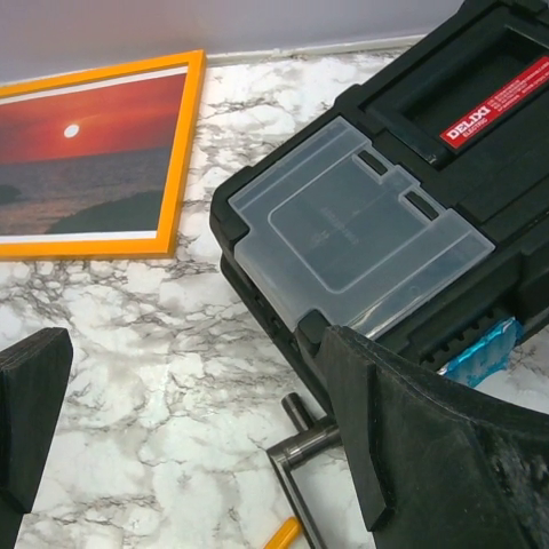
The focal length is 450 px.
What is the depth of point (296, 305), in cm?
28.2
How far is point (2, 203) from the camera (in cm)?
69.9
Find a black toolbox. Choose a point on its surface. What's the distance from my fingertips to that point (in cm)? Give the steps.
Where the fingertips would meet: pixel (195, 336), depth: about 14.9 cm
Black toolbox: pixel (410, 222), depth: about 27.8 cm
Forward = object depth - fingertip depth = 27.8 - 14.9 = 12.9 cm
Right of the fingertips: about 12.8 cm
Down from the fingertips: about -5.4 cm
Total distance = sqrt(forward^2 + right^2 + down^2) = sqrt(12.9^2 + 12.8^2 + (-5.4)^2) = 19.0 cm
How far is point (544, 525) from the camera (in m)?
0.06
